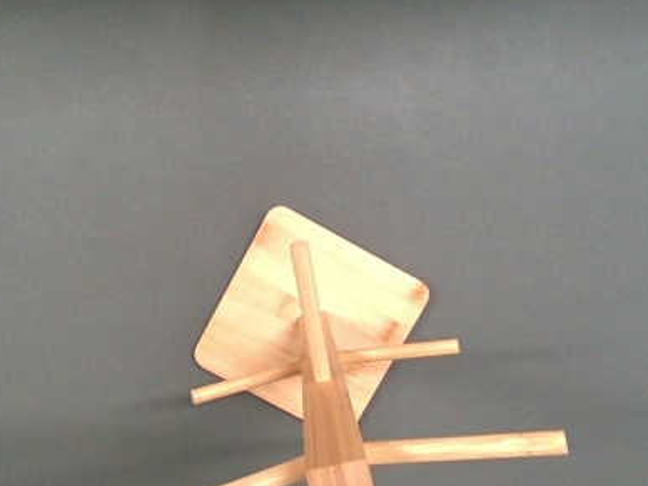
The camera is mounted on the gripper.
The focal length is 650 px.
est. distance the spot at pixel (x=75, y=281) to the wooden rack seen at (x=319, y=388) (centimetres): 31.8
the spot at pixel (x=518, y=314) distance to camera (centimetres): 59.6
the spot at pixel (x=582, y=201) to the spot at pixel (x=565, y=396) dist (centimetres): 17.8
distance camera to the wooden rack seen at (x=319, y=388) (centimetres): 34.9
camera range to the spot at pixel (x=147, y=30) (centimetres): 56.6
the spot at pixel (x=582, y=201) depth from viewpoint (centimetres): 59.4
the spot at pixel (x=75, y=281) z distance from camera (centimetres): 57.1
